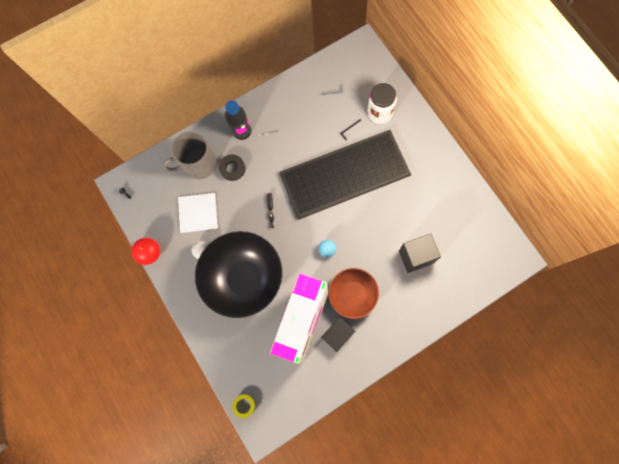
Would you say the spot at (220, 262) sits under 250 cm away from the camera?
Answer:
yep
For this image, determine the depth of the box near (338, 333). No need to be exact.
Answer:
about 117 cm
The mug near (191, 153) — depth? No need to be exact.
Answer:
about 132 cm
